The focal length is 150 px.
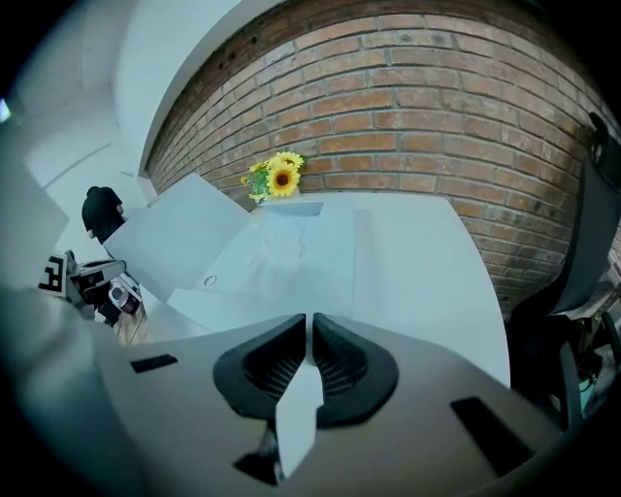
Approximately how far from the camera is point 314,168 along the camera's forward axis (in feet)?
1.544

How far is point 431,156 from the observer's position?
28.8 cm

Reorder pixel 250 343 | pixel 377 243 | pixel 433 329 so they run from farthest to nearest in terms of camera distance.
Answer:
1. pixel 377 243
2. pixel 433 329
3. pixel 250 343

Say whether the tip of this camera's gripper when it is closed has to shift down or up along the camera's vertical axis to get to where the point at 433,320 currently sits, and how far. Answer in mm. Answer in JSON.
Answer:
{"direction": "down", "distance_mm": 37}

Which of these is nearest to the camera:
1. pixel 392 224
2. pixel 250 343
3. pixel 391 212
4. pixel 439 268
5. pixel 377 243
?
pixel 250 343

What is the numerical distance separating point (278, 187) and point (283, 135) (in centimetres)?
22.6

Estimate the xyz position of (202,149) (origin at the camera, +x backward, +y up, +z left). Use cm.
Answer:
(-62.4, 54.8, 60.5)

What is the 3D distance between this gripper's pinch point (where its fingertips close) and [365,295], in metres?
0.117

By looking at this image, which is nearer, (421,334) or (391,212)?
(421,334)

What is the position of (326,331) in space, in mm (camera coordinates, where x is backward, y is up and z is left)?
(-85, -54, -11)

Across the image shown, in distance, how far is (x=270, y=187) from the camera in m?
0.378

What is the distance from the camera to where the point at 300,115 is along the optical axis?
37.0 centimetres

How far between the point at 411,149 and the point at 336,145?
8.59 inches

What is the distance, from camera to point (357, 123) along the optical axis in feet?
1.067

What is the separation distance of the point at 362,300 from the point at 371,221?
0.197 m

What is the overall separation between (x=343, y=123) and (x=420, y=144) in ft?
0.727

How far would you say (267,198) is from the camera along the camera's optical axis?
0.390 meters

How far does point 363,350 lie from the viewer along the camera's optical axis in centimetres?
5.8

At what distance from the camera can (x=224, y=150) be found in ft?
1.895

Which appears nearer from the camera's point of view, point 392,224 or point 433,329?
point 433,329

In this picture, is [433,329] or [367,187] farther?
[367,187]

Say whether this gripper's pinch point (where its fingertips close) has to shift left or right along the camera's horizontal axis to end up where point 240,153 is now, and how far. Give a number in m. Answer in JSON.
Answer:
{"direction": "left", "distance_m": 0.303}

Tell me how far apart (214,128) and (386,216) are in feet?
2.707

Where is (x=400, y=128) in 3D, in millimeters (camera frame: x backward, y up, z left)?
(-285, 308, -239)

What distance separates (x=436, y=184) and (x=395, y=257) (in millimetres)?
312

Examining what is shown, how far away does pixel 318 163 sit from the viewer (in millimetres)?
453

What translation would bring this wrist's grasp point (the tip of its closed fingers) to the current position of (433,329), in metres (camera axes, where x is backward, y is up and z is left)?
(-0.018, -0.044, -0.150)
